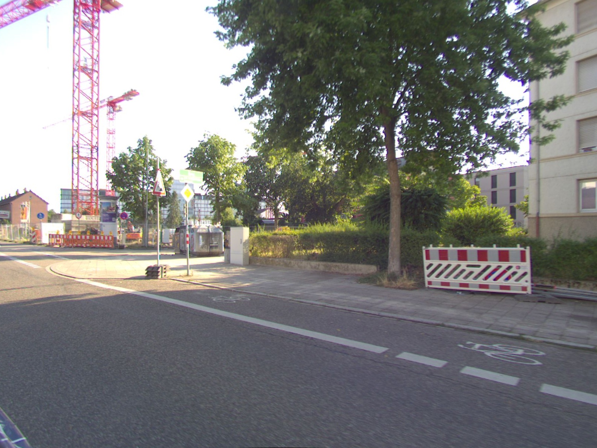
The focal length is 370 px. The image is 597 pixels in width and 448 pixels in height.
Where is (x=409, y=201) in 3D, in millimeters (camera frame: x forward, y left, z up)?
(14795, -4328, 848)

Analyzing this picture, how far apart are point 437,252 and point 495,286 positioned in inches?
52.5

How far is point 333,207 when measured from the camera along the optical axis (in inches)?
1105

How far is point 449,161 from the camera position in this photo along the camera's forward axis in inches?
400

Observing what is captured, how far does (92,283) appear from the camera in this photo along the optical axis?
9500 mm

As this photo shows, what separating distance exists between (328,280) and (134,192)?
985 inches

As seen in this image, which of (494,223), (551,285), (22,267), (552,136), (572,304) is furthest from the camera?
(494,223)

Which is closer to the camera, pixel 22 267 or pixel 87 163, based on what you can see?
pixel 22 267

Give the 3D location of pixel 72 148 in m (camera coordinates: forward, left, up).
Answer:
(38.11, 23.70, 7.76)

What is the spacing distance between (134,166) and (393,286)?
2716cm

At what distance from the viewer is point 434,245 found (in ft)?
34.3

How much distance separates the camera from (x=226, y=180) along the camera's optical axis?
84.3 feet

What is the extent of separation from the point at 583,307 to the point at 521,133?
5.17m

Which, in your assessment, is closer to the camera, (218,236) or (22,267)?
(22,267)

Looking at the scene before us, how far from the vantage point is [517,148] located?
9683 mm

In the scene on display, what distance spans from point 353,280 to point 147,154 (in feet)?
86.6

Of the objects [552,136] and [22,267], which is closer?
[552,136]

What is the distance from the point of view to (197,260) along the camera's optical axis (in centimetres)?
1748

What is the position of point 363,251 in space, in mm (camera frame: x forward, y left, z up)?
(11568, -1986, -831)

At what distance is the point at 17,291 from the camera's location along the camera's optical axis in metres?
8.39

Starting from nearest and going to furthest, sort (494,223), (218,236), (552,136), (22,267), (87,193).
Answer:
(552,136), (22,267), (218,236), (494,223), (87,193)

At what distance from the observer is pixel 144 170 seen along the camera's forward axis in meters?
32.7

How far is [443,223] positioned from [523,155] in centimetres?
504
